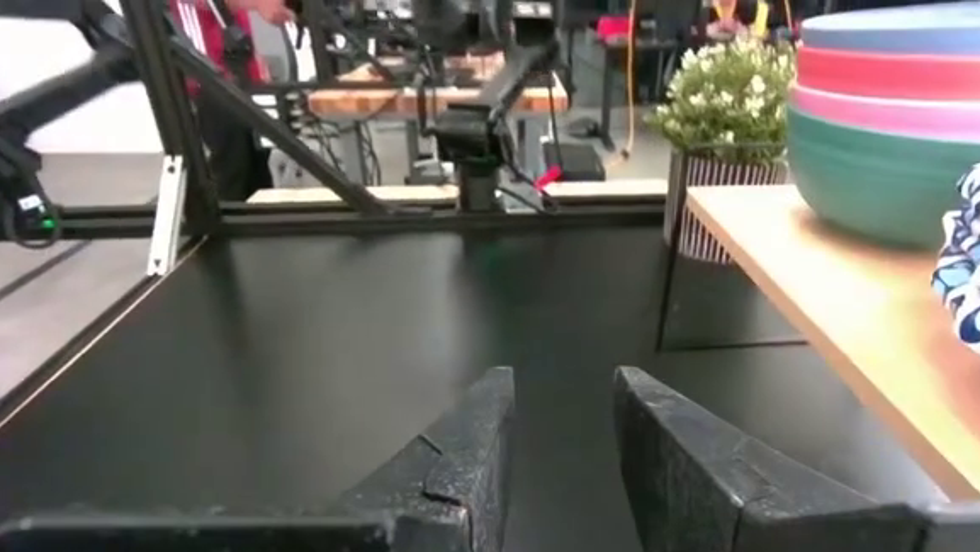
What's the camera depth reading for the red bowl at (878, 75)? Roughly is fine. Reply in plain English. Roughly 275 mm from the viewpoint.
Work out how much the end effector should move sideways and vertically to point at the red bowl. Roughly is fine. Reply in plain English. Shift 167 mm right and 67 mm up.
